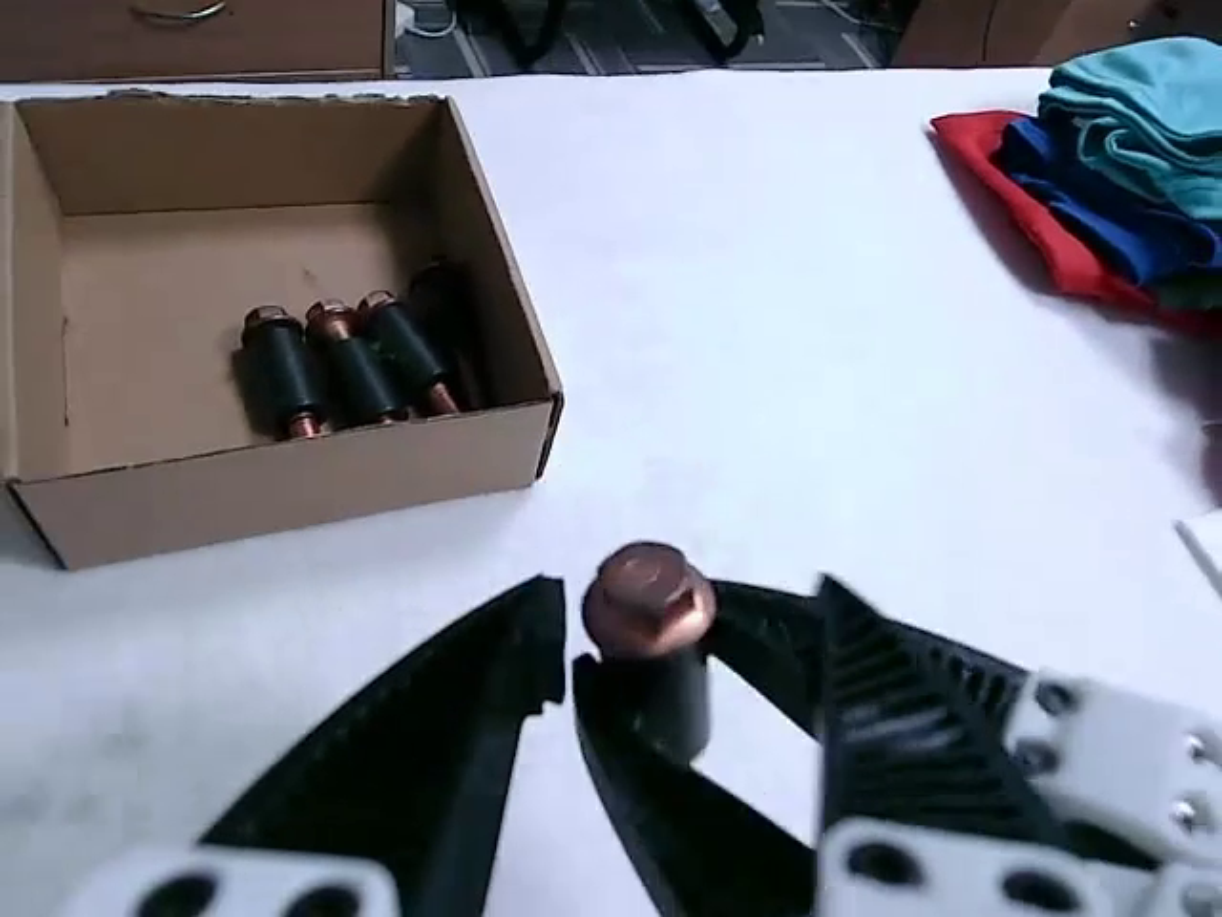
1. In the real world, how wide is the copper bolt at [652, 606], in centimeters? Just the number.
1.9
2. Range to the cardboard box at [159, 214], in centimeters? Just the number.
33.9
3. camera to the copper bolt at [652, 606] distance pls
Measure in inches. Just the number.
5.1
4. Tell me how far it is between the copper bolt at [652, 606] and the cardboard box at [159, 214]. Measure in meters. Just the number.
0.302
